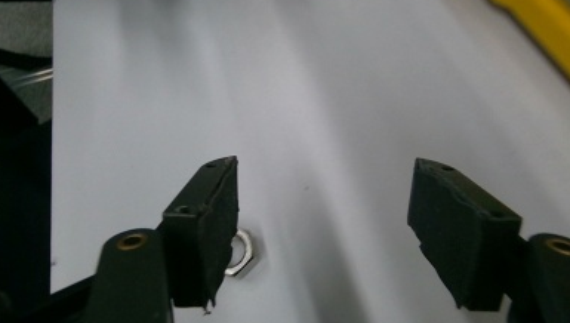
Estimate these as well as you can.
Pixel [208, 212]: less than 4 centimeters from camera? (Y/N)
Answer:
N
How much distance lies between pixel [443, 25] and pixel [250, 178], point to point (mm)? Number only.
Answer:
156
